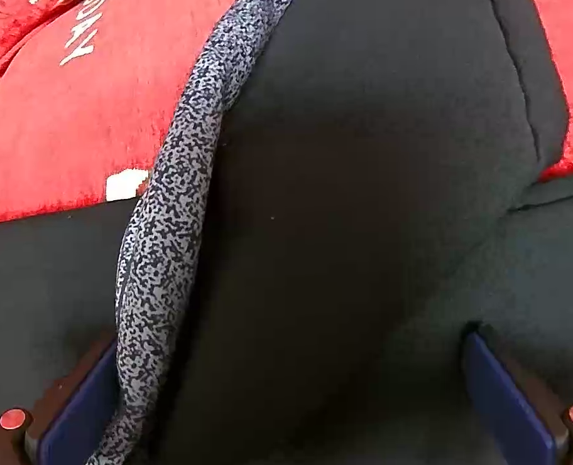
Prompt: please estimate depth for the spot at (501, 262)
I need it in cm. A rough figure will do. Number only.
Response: 10

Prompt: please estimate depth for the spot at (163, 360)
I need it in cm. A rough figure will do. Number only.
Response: 10

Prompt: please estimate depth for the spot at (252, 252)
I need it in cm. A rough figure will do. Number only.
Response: 12

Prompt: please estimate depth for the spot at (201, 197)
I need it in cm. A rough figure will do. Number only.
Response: 12

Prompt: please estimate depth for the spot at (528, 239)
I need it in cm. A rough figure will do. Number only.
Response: 10

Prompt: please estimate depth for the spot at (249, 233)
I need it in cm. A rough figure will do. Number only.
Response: 12

